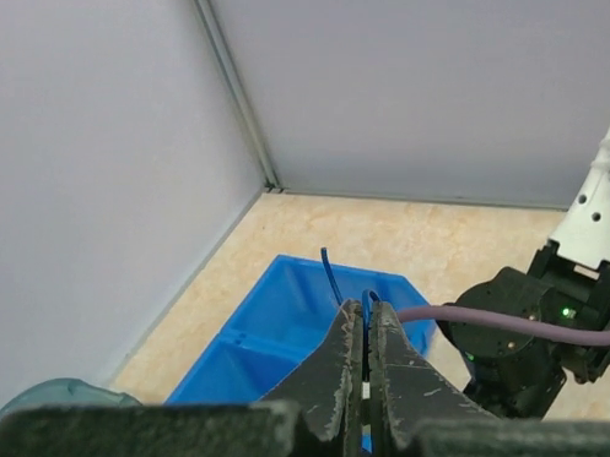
Question: Between the spot at (609,286) and the spot at (334,147), how far is it in meters? Number only.
Answer: 0.774

Question: Answer this for the image: the spot at (535,25) closer to the camera than the spot at (334,147)?
Answer: Yes.

Question: Distance of the spot at (146,358) relative to the spot at (242,169) in meters? Number only.
Answer: 0.440

Question: How far into the scene is the spot at (146,358), counting from the camera in meters? Number only.
Answer: 0.867

Question: How far off is the spot at (254,207) from whoever took this picture in meters? Number only.
Answer: 1.120

Question: distance camera the spot at (71,326)
(in meters) Number only.
Answer: 0.827

Question: quick check: the spot at (242,169) or the spot at (609,286) closer to cam?
Answer: spot at (609,286)

